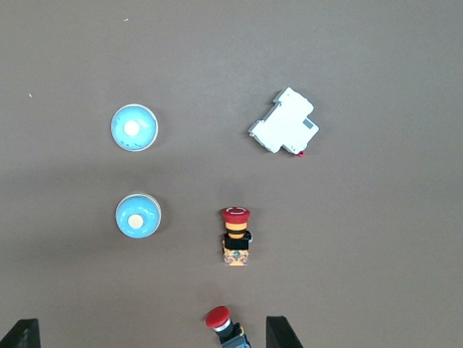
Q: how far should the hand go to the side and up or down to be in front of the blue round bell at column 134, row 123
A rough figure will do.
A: 0.04 m left, then 0.10 m up
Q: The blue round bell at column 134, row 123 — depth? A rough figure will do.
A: 0.50 m
